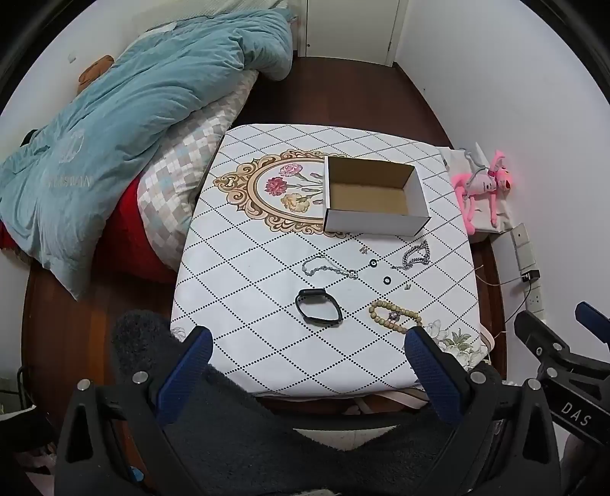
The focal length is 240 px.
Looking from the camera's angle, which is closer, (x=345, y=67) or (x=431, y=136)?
(x=431, y=136)

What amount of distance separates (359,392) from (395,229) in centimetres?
27.9

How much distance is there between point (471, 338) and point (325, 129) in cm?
56.3

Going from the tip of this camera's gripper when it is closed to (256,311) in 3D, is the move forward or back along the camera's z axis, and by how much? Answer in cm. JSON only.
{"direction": "forward", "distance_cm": 22.2}

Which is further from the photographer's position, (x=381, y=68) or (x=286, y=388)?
(x=381, y=68)

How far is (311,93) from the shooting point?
1.305 metres

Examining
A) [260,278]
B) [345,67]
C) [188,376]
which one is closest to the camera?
[188,376]

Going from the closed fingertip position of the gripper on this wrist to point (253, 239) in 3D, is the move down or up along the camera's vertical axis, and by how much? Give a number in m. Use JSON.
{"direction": "up", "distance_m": 0.070}

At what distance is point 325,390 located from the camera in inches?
12.41

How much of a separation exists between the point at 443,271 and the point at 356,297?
0.597 feet

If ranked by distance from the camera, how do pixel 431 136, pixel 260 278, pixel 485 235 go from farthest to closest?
1. pixel 431 136
2. pixel 485 235
3. pixel 260 278

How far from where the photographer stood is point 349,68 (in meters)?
1.531

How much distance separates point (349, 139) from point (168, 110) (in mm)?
432

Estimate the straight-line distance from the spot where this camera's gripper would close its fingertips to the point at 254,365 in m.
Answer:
0.242

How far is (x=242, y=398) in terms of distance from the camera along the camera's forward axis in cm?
27.9

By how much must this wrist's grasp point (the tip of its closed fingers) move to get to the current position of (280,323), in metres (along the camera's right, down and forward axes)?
(-0.040, 0.063, 0.217)

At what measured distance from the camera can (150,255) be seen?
471 millimetres

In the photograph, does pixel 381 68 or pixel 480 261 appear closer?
pixel 480 261

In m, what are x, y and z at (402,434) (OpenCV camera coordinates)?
(0.151, 0.275, 0.271)

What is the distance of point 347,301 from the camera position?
364 mm

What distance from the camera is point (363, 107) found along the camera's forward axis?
126.7cm

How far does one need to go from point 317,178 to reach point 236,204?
6.62 inches

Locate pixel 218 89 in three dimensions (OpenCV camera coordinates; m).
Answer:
(-0.244, -0.465, 0.480)

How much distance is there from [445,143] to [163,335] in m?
1.580

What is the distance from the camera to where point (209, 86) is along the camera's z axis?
43.8 cm

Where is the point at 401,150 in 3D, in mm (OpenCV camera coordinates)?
(233, -271, 501)

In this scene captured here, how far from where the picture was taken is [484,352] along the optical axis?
0.338 metres
